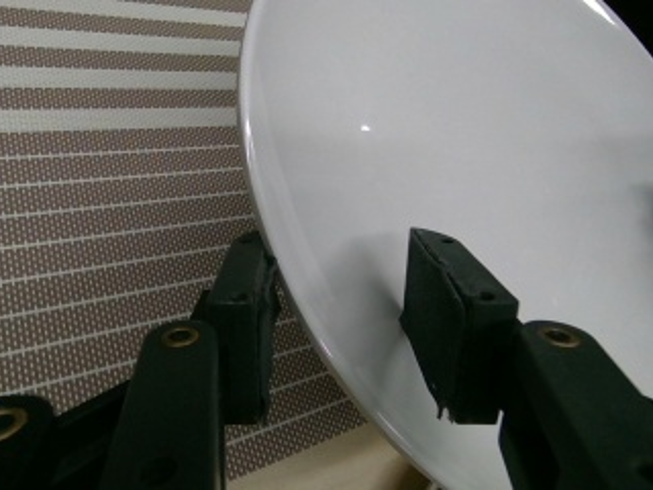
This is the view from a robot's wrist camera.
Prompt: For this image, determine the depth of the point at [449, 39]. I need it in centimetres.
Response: 14.9 cm

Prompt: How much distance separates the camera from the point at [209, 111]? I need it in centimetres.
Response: 21.8 cm

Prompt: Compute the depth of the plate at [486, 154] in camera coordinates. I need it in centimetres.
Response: 14.9 cm

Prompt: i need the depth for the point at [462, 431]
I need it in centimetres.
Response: 9.3 cm

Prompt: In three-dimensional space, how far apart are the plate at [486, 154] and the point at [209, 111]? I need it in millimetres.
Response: 136 mm

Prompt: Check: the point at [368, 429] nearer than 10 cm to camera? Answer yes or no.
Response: No

